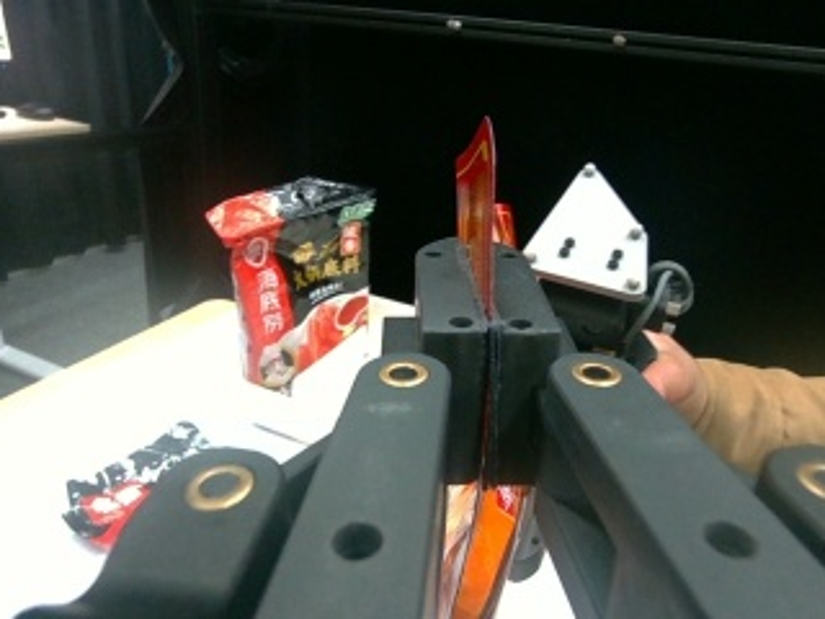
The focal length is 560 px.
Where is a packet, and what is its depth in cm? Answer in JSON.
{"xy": [292, 228], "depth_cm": 45.7}
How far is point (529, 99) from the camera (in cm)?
108.9
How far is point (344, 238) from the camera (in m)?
0.507
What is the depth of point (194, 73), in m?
1.364
